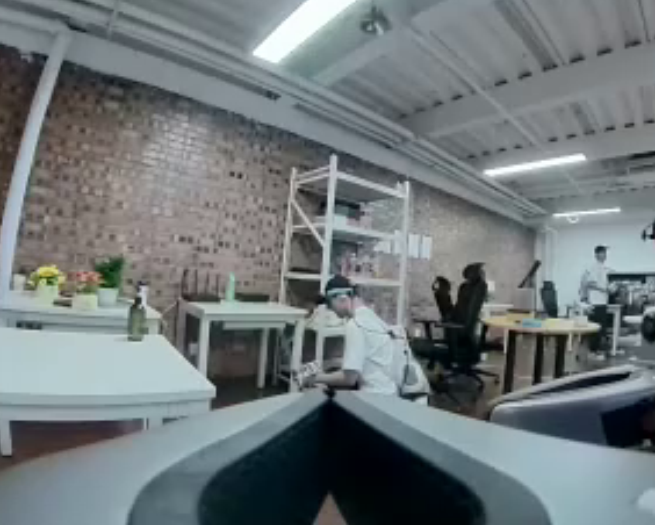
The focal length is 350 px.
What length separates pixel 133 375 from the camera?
781mm

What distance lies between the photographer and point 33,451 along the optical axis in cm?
131.9

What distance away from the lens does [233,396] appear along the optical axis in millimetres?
2503

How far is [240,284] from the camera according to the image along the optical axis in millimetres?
2785

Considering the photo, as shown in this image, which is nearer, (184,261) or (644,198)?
(184,261)

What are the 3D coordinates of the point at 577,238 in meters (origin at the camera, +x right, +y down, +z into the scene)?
(3.654, -0.283, 4.514)

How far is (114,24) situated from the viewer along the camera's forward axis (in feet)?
5.637

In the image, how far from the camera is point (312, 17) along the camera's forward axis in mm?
1575

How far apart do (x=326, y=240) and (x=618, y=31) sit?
112.30 inches

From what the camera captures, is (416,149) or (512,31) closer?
(512,31)

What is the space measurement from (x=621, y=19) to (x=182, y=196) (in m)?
3.575

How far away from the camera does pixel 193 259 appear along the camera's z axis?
2.537 meters

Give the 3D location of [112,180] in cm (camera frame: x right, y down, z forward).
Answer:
(-148.1, -54.2, 213.3)

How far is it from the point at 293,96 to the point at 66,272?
218.1 centimetres

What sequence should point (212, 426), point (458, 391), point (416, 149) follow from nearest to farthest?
point (212, 426) < point (458, 391) < point (416, 149)

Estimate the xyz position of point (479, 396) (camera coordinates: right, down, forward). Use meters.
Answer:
(1.327, 1.193, 2.892)

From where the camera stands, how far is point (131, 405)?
27.04 inches

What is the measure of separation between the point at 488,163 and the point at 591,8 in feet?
8.851

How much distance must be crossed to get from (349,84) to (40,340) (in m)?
3.137

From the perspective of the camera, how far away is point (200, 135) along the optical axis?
2.518 m

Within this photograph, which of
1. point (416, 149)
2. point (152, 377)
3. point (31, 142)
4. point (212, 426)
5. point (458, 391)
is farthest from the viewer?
point (416, 149)

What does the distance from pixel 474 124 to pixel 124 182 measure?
316.0cm

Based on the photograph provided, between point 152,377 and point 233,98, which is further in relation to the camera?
point 233,98
